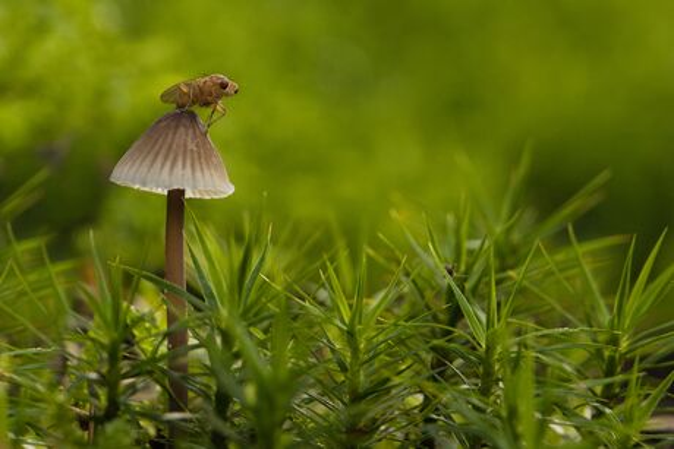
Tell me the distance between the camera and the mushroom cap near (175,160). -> 132 millimetres
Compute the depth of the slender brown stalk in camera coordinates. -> 133 millimetres
